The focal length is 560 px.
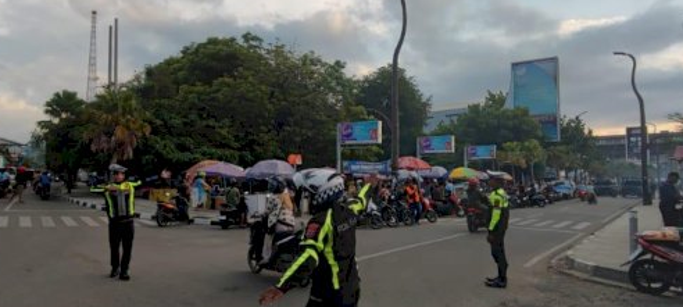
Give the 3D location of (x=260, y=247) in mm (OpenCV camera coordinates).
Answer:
(-1367, 1578, 9335)

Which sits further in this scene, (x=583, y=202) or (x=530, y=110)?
(x=530, y=110)

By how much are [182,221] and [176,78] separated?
874 inches

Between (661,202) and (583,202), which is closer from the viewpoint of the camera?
(661,202)

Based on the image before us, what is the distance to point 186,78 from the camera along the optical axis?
38177 millimetres

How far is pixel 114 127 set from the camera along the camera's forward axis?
30791 mm

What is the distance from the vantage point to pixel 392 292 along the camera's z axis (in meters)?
7.90

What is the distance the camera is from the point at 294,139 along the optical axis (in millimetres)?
35454

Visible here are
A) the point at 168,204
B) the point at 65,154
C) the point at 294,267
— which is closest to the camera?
the point at 294,267

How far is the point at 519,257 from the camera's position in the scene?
12340 mm

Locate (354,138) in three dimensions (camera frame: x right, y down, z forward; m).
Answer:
(0.62, -0.79, 29.52)

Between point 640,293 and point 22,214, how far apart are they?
19.3 metres

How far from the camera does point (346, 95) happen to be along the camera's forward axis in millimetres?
42876

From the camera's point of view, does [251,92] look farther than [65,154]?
No

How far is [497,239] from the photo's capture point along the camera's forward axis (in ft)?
29.2

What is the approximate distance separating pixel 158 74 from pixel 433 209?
25.0 m

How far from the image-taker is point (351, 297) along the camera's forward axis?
396 cm

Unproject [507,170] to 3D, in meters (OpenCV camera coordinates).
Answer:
(15.64, 1.59, 56.03)

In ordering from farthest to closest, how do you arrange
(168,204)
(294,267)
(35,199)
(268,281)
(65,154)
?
(65,154), (35,199), (168,204), (268,281), (294,267)

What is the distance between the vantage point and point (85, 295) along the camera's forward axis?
6.99 m

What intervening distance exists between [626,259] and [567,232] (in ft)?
24.0

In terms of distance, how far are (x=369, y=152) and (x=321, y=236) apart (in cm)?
3723

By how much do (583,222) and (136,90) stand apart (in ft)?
100
